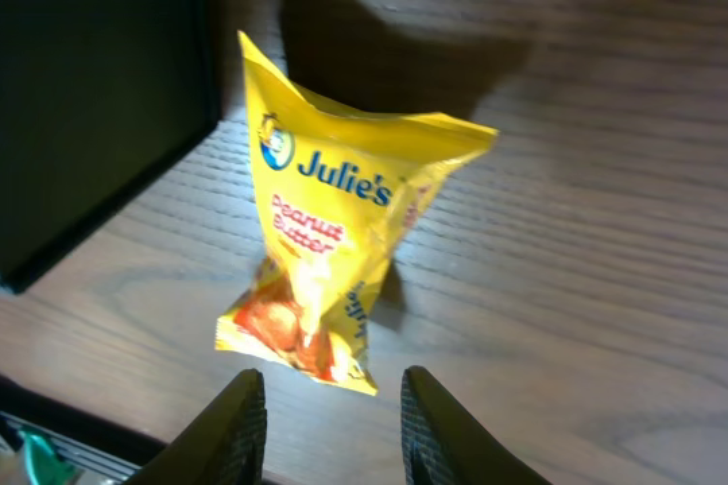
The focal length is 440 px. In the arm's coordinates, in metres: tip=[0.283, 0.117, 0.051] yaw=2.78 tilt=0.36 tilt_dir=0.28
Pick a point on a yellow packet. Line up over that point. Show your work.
Yellow packet: at (351, 166)
Going straight down, the gripper lands at: (364, 292)
Gap right in the image ≈ -0.006 m
Gap up in the image ≈ 0.037 m
Image right, in the arm's axes = (cos(yaw), sin(yaw)) = (cos(2.78), sin(2.78)) = (-0.935, 0.354)
Image up, in the arm's axes = (-sin(yaw), cos(yaw)) = (-0.354, -0.935)
Move = gap right * image right + gap up * image up = -0.006 * (-0.935, 0.354) + 0.037 * (-0.354, -0.935) = (-0.007, -0.037) m
Goal = tip + move = (0.283, 0.117) + (-0.007, -0.037) = (0.276, 0.080) m
Distance to move = sqrt((-0.007)^2 + (-0.037)^2) = 0.038 m
Lined up already (within 0.02 m)? 0.038 >= 0.02, so no
